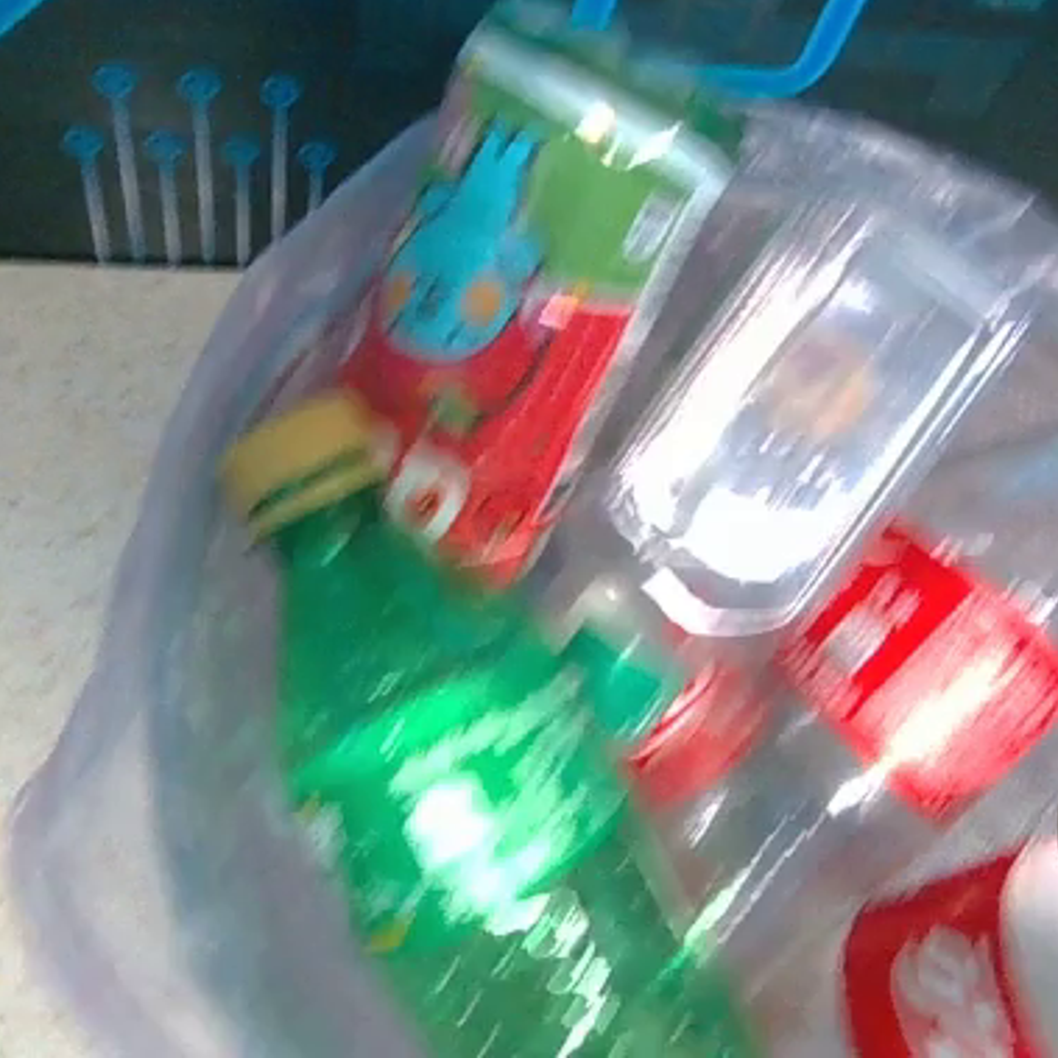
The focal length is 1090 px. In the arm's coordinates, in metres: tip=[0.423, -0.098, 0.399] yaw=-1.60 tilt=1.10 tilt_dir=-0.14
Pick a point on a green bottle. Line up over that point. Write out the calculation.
Green bottle: pixel (478, 836)
Spot straight below the gripper: (379, 962)
Offset right in the image ≈ 0.013 m
Offset up in the image ≈ 0.018 m
Image right, in the arm's axes = (cos(yaw), sin(yaw)) = (cos(-1.60), sin(-1.60)) = (-0.029, -1.000)
Image up, in the arm's axes = (-sin(yaw), cos(yaw)) = (1.000, -0.029)
Move = offset right * image right + offset up * image up = 0.013 * (-0.029, -1.000) + 0.018 * (1.000, -0.029) = (0.018, -0.014) m
Goal = tip + move = (0.423, -0.098) + (0.018, -0.014) = (0.441, -0.112) m
Length of the move = sqrt(0.018^2 + (-0.014)^2) = 0.023 m
Already lined up (within 0.02 m)? 0.023 >= 0.02, so no
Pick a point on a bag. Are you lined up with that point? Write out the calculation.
Bag: pixel (143, 640)
Spot straight below the gripper: (379, 962)
Offset right in the image ≈ -0.050 m
Offset up in the image ≈ 0.054 m
Image right, in the arm's axes = (cos(yaw), sin(yaw)) = (cos(-1.60), sin(-1.60)) = (-0.029, -1.000)
Image up, in the arm's axes = (-sin(yaw), cos(yaw)) = (1.000, -0.029)
Move = offset right * image right + offset up * image up = -0.050 * (-0.029, -1.000) + 0.054 * (1.000, -0.029) = (0.055, 0.048) m
Goal = tip + move = (0.423, -0.098) + (0.055, 0.048) = (0.478, -0.050) m
Length of the move = sqrt(0.055^2 + 0.048^2) = 0.073 m
Lined up (within 0.02 m)? 0.073 >= 0.02, so no
